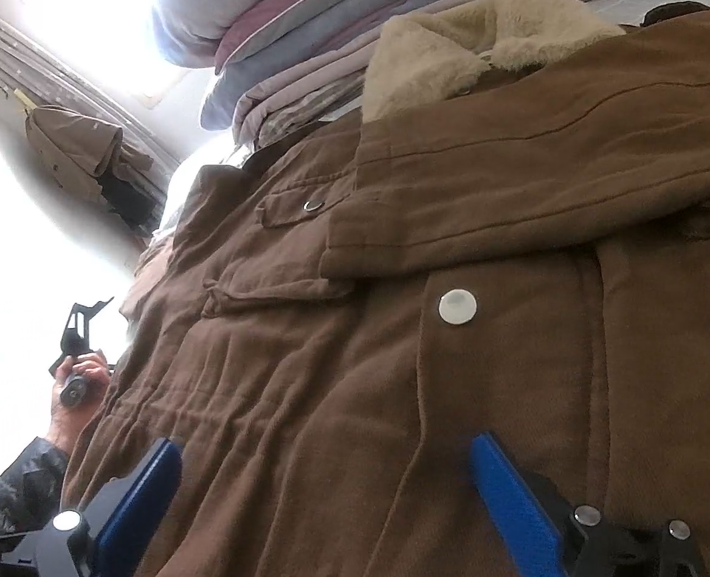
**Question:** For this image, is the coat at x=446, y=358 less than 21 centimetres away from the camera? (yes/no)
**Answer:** yes

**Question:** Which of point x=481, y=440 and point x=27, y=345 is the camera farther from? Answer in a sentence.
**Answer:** Comparing point x=27, y=345 and point x=481, y=440, the more distant object is point x=27, y=345.

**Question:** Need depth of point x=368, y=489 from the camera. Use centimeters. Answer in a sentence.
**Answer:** The photo places point x=368, y=489 at a depth of 10.8 centimetres.

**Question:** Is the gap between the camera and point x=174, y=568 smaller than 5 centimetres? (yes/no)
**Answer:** no

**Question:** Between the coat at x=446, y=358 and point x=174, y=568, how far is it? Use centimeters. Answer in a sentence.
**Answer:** The straight-line distance between point x=174, y=568 and the coat at x=446, y=358 is 14.5 centimetres.

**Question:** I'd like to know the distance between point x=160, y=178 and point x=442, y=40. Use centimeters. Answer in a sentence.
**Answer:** The distance of point x=160, y=178 from point x=442, y=40 is about 201.6 centimetres.

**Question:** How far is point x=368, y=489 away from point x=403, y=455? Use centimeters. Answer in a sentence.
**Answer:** The estimated distance from point x=403, y=455 to point x=368, y=489 is 1.6 centimetres.

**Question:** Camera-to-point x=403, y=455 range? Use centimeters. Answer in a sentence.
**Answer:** Seen from the camera, point x=403, y=455 lies at a depth of 11.1 centimetres.

